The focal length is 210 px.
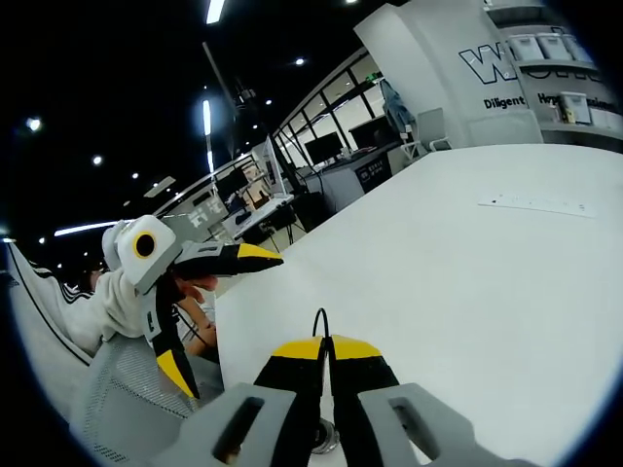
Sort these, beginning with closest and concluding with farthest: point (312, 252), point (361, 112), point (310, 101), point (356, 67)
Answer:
point (312, 252)
point (356, 67)
point (361, 112)
point (310, 101)

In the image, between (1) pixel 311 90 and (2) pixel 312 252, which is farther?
(1) pixel 311 90

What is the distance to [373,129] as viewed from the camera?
2.959 metres

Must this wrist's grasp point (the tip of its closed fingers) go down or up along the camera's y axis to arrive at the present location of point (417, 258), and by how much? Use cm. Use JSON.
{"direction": "up", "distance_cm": 3.0}

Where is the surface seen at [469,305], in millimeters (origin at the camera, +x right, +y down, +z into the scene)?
(172, 77, 185)

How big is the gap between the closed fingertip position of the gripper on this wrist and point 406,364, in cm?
11.5

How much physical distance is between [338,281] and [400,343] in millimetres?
179

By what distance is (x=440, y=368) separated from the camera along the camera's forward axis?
14.4cm

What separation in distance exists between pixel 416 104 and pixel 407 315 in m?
2.408

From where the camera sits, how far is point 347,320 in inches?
10.50

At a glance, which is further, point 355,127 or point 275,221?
point 275,221

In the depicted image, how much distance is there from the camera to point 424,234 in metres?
0.353

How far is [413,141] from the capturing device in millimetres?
2074

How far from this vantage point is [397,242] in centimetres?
37.8

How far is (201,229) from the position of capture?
14.728 feet

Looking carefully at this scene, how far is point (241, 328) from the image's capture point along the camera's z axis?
0.355m

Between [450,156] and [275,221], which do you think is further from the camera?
[275,221]

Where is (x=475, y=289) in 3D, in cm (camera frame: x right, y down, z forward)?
(19.0, 6.3, 19.7)

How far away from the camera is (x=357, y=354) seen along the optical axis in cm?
8.0

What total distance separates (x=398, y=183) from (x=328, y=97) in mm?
4148

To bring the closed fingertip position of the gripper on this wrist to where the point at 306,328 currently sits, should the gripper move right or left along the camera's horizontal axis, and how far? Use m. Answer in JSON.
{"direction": "left", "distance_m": 0.027}

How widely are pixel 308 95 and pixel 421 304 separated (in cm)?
486.9

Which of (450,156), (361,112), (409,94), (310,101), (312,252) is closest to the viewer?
(312,252)

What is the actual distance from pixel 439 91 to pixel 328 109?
9.881ft

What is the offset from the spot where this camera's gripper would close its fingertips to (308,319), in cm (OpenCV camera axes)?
(-2.5, 6.5, 18.0)

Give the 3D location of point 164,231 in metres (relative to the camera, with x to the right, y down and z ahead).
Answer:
(-0.175, -0.009, 0.180)

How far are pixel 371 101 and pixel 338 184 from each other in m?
2.037
